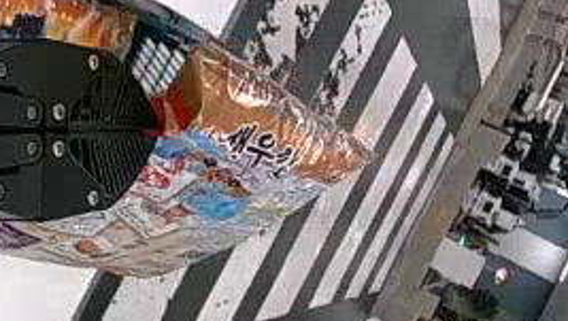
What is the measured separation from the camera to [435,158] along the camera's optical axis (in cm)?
554.6

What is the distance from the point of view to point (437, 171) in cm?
592.7

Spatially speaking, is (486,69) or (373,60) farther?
(486,69)

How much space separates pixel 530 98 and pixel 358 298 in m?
4.968

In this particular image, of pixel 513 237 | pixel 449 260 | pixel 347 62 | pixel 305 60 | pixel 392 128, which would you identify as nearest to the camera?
pixel 305 60

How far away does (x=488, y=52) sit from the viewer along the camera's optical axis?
5.411 metres

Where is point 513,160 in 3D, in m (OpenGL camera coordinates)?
(4.191, 0.004, -8.316)

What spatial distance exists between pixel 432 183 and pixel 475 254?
2839mm

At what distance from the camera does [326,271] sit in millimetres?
4067

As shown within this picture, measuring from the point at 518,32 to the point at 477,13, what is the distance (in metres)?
2.018

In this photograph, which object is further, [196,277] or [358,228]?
[358,228]

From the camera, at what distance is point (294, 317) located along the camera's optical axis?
3918mm

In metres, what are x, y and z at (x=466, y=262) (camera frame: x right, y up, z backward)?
(3.231, -1.796, -8.186)

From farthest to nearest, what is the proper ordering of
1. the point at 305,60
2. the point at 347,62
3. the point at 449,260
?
the point at 449,260 → the point at 347,62 → the point at 305,60

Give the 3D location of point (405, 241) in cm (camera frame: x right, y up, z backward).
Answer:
(161.7, -107.0, -619.3)

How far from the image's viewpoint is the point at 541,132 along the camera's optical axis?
311.81 inches

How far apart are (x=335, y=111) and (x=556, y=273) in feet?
40.635

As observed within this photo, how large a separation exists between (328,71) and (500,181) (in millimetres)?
7055

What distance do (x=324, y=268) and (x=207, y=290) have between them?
163.1cm

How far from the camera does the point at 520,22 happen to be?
5.941 meters

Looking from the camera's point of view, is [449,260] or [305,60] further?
[449,260]

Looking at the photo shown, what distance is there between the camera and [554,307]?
11.312 m

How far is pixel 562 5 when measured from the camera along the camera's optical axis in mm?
6901
